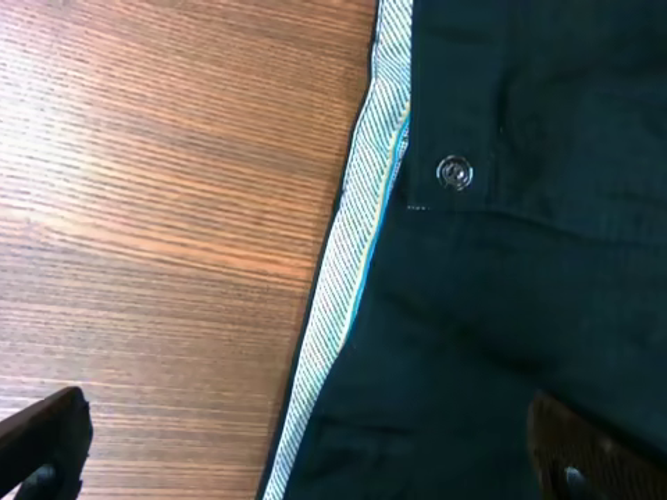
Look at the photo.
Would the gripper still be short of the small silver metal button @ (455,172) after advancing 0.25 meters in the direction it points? no
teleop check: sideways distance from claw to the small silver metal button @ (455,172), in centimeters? From here, 6.3 centimeters to the right.
